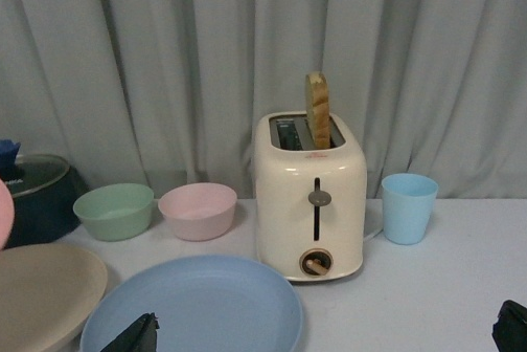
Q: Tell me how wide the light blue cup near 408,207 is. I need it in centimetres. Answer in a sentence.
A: The breadth of the light blue cup near 408,207 is about 6.5 cm.
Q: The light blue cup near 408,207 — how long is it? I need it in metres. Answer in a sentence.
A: Based on the photo, the length of the light blue cup near 408,207 is estimated at 0.103 m.
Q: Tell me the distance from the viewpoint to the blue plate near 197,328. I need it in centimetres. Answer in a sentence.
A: The camera sees the blue plate near 197,328 at a depth of 45.4 cm.
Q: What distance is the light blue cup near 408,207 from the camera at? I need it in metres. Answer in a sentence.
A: The camera sees the light blue cup near 408,207 at a depth of 0.559 m.
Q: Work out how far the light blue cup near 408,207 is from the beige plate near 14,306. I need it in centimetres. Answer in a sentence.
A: Measured in 3D, the distance from the light blue cup near 408,207 to the beige plate near 14,306 is 50.8 cm.
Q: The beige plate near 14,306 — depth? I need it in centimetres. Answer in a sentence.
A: Relative to the camera, the beige plate near 14,306 sits at a depth of 49.1 cm.
